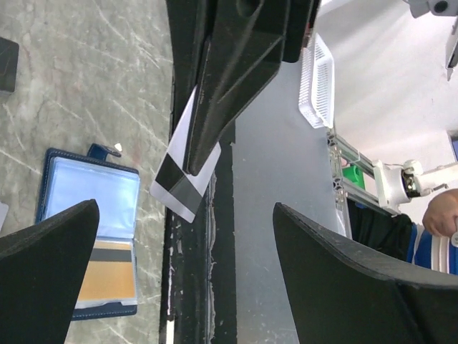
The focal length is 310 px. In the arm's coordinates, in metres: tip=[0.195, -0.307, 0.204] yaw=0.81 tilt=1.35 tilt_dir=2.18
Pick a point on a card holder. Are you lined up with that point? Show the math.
Card holder: pixel (80, 177)
Going straight down, the gripper lands at: (177, 212)
Offset right in the picture ~ 0.009 m, after correcting for the viewing angle (in raw pixels, the point is left of the landing spot)
Offset up in the picture ~ 0.070 m
Picture right, in the arm's axes = (cos(yaw), sin(yaw)) = (cos(0.81), sin(0.81)) = (0.689, 0.724)
Picture up, in the arm's axes = (-sin(yaw), cos(yaw)) = (-0.724, 0.689)
Move = offset right * picture right + offset up * picture up = 0.009 * (0.689, 0.724) + 0.070 * (-0.724, 0.689) = (-0.044, 0.055) m
New position = tip + move = (0.195, -0.307) + (-0.044, 0.055) = (0.151, -0.252) m
Distance to move = sqrt((-0.044)**2 + 0.055**2) = 0.070 m
Lined up (within 0.02 m)? 0.070 >= 0.02, so no
